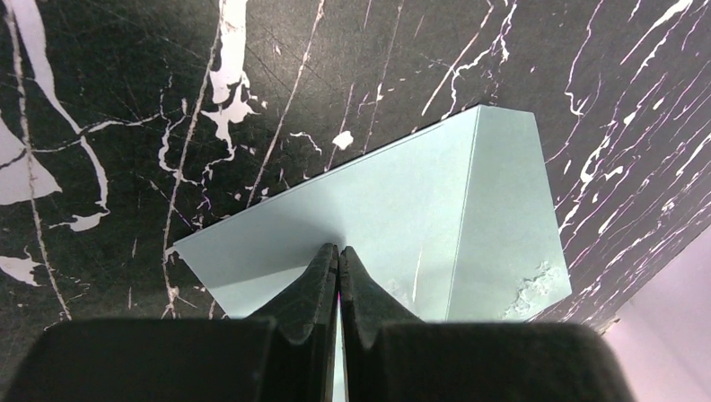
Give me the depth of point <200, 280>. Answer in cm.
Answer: About 12.6 cm.
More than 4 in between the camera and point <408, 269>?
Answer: Yes.
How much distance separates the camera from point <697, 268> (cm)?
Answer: About 58.0 cm.
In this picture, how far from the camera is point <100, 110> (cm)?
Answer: About 7.9 cm.
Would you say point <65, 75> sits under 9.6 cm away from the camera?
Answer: Yes.
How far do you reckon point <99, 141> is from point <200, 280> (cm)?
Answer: About 5.8 cm.
